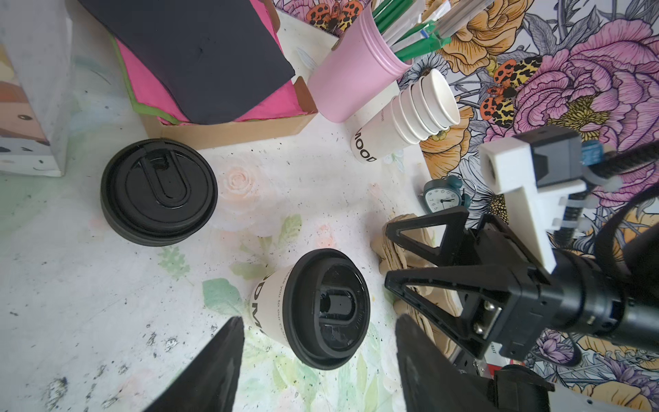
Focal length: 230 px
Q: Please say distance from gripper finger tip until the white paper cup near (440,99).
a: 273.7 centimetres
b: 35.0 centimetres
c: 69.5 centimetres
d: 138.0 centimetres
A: b
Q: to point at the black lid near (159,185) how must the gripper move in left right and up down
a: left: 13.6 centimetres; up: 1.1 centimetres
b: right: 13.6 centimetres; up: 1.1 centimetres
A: a
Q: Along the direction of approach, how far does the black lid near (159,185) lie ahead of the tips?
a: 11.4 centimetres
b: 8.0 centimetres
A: a
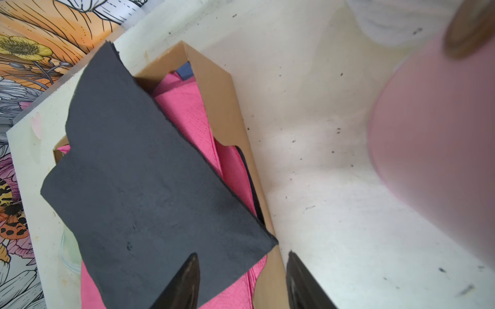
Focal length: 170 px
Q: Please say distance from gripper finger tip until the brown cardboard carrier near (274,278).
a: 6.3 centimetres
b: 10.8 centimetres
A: a
